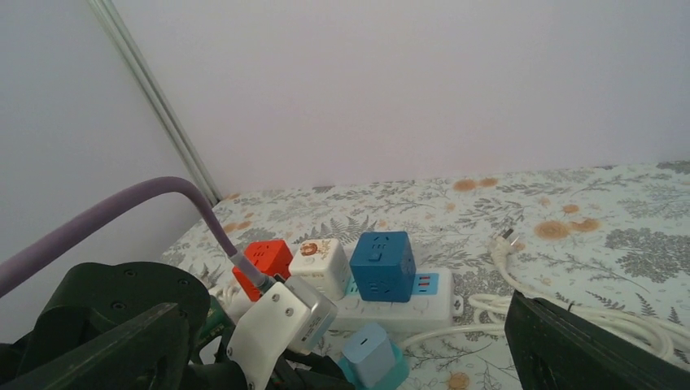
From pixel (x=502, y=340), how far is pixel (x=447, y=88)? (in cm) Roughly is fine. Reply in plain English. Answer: Roughly 39 centimetres.
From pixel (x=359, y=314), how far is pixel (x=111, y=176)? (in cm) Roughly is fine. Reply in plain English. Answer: Roughly 62 centimetres.
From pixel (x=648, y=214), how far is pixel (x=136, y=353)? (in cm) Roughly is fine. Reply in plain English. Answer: Roughly 56 centimetres.
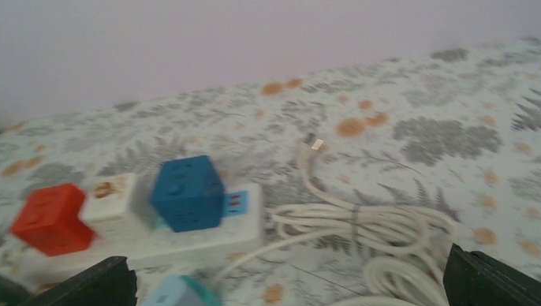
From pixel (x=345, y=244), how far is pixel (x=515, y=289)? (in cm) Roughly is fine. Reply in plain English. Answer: Roughly 30 centimetres.
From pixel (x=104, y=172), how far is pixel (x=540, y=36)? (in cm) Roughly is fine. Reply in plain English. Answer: Roughly 73 centimetres.
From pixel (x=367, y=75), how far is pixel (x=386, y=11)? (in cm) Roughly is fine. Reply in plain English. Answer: Roughly 10 centimetres.
